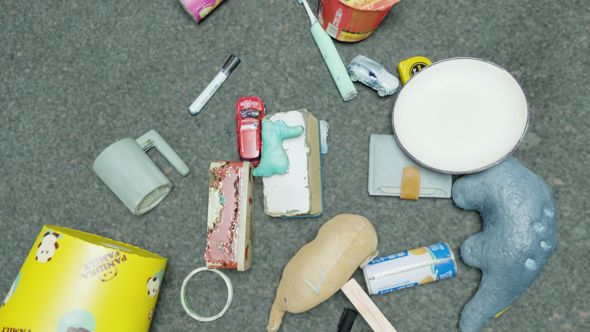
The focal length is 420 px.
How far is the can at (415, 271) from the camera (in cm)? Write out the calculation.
Edge pixels: (364, 280), (454, 258)
Actual size: about 14.2 cm
Size in pixels = sqrt((454 - 364)^2 + (280 - 258)^2) = 93 px
Distance from the camera = focal length * actual size / size in pixels = 420 * 14.2 / 93 = 64.1 cm
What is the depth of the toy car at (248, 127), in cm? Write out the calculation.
Edge pixels: (253, 96), (253, 165)
Actual size: about 11.8 cm
Size in pixels = 165 - 96 = 69 px
Distance from the camera = focal length * actual size / size in pixels = 420 * 11.8 / 69 = 71.8 cm
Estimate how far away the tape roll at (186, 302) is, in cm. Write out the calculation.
Edge pixels: (205, 266), (205, 321)
Actual size: about 9.1 cm
Size in pixels = 321 - 266 = 55 px
Distance from the camera = focal length * actual size / size in pixels = 420 * 9.1 / 55 = 69.5 cm
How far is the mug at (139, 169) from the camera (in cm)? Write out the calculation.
Edge pixels: (115, 141), (165, 197)
Actual size: about 12.6 cm
Size in pixels = sqrt((165 - 115)^2 + (197 - 141)^2) = 75 px
Distance from the camera = focal length * actual size / size in pixels = 420 * 12.6 / 75 = 70.6 cm
